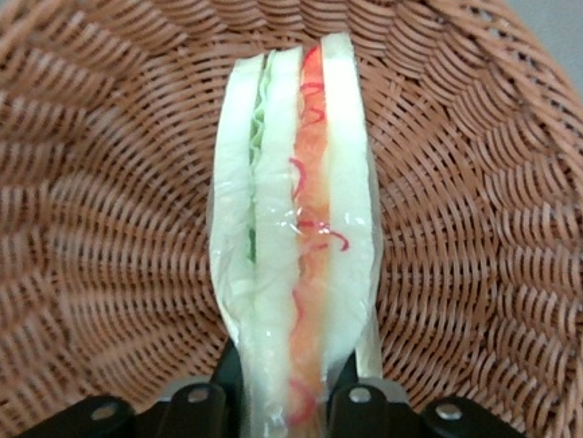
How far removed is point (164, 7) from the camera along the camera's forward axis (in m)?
0.213

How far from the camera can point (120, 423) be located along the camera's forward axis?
0.374ft

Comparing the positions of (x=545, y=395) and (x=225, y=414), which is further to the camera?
(x=545, y=395)

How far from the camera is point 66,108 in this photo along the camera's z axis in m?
0.240

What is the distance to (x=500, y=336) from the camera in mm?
241

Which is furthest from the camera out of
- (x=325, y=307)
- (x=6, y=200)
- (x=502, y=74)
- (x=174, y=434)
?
(x=6, y=200)

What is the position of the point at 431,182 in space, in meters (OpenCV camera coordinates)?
(0.064, -0.017, 0.234)

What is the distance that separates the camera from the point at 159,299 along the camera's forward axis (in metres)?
0.261

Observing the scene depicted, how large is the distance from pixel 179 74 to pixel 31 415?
171mm

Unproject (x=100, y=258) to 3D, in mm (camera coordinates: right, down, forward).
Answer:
(-92, 18, 262)

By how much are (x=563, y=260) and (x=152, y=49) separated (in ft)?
0.650

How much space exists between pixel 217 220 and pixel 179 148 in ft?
0.334

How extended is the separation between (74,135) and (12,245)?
2.30 inches

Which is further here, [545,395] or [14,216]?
[14,216]

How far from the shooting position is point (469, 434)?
0.102 meters

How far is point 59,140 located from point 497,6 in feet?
0.651

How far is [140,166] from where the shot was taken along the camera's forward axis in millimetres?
250

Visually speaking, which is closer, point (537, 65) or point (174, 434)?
point (174, 434)

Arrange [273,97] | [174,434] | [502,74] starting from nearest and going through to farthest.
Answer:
[174,434] < [273,97] < [502,74]

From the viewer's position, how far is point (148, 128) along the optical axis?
9.72 inches

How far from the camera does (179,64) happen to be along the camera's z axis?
23.9 centimetres

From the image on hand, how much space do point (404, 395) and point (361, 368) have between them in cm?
1.9

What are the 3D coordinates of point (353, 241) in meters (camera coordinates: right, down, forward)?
(0.018, 0.006, 0.149)
